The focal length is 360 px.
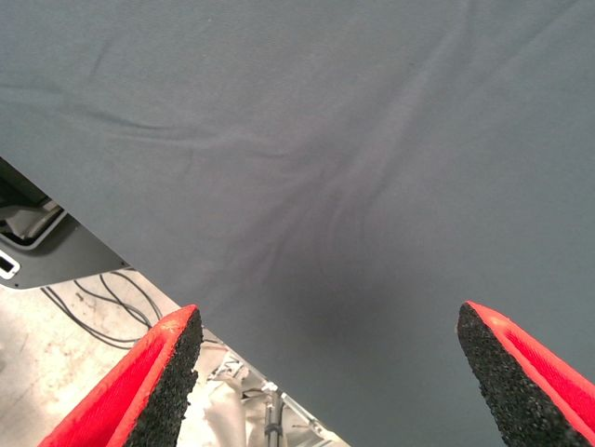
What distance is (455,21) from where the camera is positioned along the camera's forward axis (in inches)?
8.29

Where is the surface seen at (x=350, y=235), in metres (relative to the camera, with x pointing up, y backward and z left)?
(-0.004, -0.256, -0.036)

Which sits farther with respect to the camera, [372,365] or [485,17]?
[372,365]

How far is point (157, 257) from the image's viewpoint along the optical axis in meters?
0.26

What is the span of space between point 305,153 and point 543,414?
0.19 metres

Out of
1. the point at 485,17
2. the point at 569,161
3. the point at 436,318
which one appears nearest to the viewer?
the point at 485,17

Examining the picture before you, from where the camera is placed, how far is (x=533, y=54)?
21.9cm

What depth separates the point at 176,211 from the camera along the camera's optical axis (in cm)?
24.4

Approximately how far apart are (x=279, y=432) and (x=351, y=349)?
3.159 feet

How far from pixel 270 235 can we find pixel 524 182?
18.2 cm

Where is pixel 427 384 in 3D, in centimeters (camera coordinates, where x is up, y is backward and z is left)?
(-13.2, -30.3, -10.9)

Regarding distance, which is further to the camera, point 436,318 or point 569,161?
point 436,318

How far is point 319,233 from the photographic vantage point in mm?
254

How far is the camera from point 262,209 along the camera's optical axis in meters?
0.25

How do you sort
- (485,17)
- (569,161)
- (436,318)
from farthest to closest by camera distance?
(436,318)
(569,161)
(485,17)

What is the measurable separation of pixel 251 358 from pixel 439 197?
0.19 metres

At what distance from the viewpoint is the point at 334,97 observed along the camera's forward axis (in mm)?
223

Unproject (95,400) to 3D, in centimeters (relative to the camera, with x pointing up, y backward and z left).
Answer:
(-3.1, -6.5, 3.7)

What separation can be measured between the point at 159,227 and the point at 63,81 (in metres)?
0.10

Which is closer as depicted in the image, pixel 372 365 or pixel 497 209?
pixel 497 209

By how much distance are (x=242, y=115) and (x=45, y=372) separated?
1.65 metres

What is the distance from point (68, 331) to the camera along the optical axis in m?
1.34

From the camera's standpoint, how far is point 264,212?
0.811 ft
